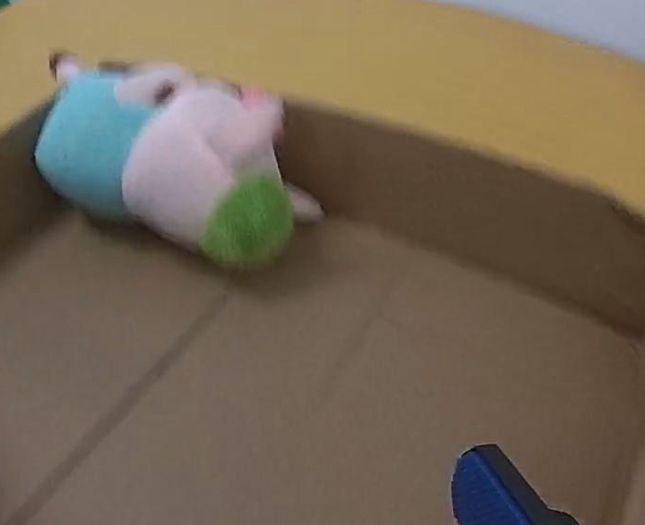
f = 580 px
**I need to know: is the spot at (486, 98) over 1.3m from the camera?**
No.

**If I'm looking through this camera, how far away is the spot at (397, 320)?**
Somewhere near 0.327m.

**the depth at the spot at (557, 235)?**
Estimated at 0.328m.

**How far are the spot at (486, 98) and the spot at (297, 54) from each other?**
I'd say 0.202m.

